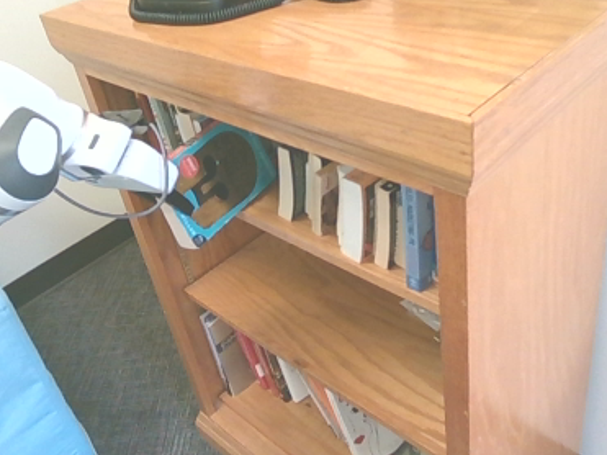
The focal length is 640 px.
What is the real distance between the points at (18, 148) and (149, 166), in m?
0.160
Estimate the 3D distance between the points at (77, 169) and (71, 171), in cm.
1.1
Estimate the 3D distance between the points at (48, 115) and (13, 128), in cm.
6.4
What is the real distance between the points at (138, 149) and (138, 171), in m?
0.027
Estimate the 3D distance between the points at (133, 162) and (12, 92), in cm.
15.6
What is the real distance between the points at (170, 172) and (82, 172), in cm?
10.8
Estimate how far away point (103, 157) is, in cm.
77.3
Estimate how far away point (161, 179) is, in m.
0.810
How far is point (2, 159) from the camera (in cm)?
67.7
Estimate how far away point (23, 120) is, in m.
0.707
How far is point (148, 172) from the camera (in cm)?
79.8
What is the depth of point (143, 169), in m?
0.794
